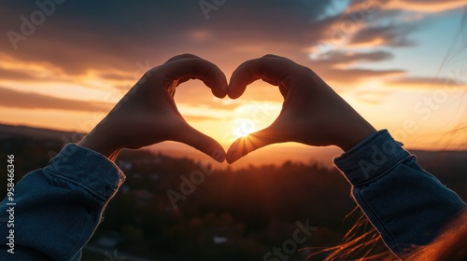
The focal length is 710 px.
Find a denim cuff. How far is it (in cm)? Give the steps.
Position in the image: (87, 171)
Endpoints: (55, 157), (120, 185)
Size in the image = √((120 − 55)² + (185 − 157)²) = 71 px
Actual size ≈ 7.8 cm
Depth = focal length × actual size ÷ size in the image = 710 × 7.8 ÷ 71 = 78.0 cm
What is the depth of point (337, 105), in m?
0.819
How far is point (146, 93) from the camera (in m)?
0.828
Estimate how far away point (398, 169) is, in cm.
78.0
